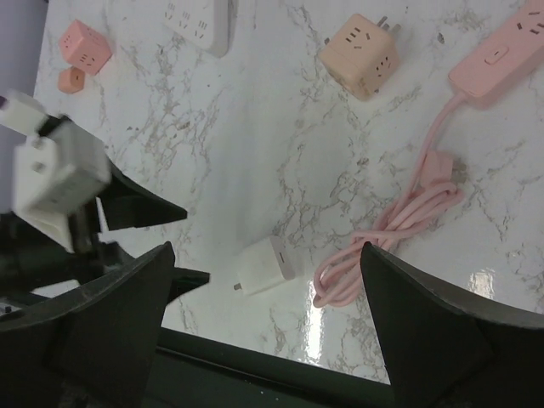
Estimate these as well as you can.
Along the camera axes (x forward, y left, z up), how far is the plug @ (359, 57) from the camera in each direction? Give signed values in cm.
32.7, -8.8, 14.6
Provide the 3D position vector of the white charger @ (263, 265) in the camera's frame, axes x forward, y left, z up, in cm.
37.5, 0.7, -6.8
